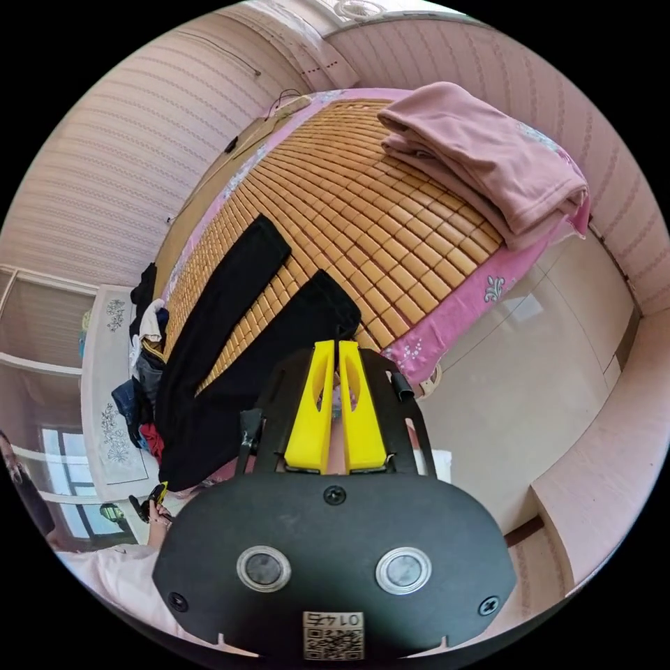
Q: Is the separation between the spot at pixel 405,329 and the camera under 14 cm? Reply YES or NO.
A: NO
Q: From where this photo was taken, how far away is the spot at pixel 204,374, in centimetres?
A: 53.5 cm
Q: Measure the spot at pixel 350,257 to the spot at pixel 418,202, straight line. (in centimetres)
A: 17.5 cm
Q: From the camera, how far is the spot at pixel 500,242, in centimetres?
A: 22.3 cm
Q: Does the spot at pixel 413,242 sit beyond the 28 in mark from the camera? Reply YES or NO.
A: NO
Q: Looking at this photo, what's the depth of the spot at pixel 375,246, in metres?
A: 0.330 m
